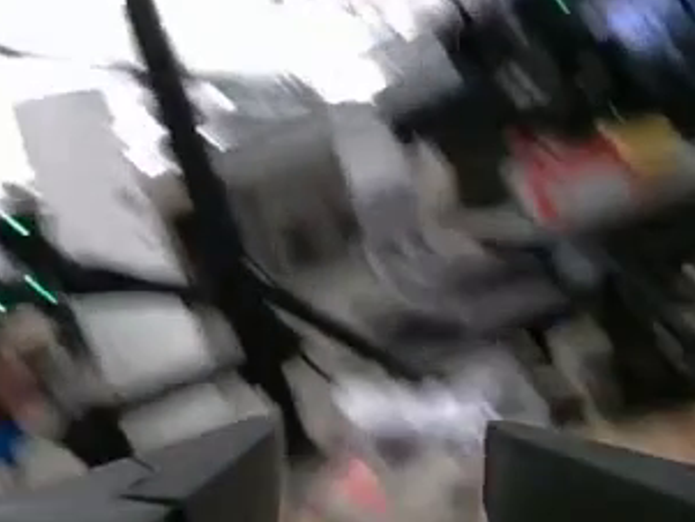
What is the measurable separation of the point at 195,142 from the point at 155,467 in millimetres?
717

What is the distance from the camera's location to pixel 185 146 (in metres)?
0.764

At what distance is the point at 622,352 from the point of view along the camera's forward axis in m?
0.706

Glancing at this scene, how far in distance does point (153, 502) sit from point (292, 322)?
73.2 cm

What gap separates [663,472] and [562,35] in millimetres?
685

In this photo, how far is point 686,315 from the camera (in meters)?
0.722

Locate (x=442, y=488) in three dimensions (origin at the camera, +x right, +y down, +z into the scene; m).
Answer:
(0.063, 0.153, 0.495)

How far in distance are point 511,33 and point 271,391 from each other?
0.418 meters

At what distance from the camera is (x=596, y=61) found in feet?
2.340

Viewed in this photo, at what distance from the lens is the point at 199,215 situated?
2.512 feet

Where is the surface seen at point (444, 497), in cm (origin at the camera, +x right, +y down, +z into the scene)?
(6.4, 15.8, 49.3)

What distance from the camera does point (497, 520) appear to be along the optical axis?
0.098 m

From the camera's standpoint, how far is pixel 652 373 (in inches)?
27.47

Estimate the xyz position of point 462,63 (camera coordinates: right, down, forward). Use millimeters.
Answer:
(95, -163, 643)

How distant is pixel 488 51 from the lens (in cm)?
64.9

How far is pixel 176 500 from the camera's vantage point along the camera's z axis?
0.063m
